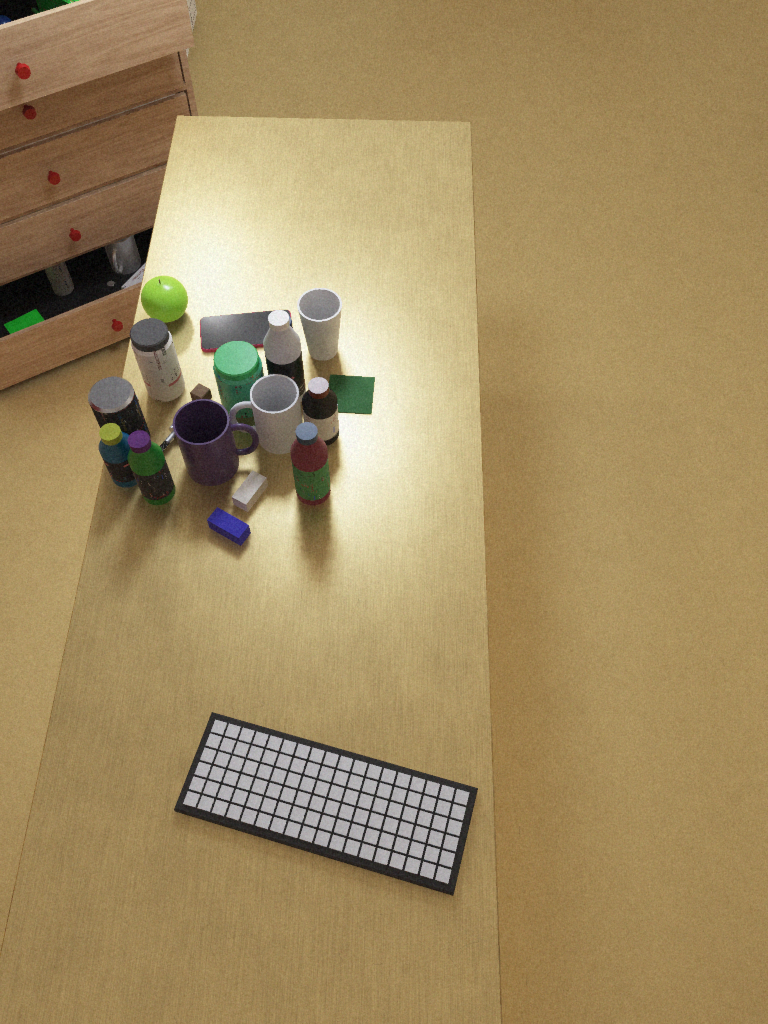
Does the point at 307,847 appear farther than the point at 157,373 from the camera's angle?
No

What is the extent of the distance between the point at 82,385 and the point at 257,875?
1515 mm

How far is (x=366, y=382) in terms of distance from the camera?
1.495 metres

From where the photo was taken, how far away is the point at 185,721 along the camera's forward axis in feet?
3.989

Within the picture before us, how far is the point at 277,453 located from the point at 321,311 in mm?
252

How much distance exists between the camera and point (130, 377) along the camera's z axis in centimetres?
150.1

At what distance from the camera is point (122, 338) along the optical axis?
2341mm

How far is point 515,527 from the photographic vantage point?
6.879 ft

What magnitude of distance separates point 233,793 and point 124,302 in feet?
4.804

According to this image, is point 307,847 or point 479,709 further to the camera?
point 479,709

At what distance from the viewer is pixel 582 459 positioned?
2.191 m

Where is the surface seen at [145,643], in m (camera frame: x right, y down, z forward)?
(-0.328, 0.181, 1.270)

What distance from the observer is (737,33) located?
3.034 metres

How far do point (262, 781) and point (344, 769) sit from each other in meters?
0.104

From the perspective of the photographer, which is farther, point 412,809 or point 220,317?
point 220,317

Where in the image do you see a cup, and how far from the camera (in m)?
(320, 331), 1.447 m

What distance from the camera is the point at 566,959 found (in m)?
1.653

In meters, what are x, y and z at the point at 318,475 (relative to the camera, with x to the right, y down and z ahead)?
(-0.093, -0.052, 1.316)
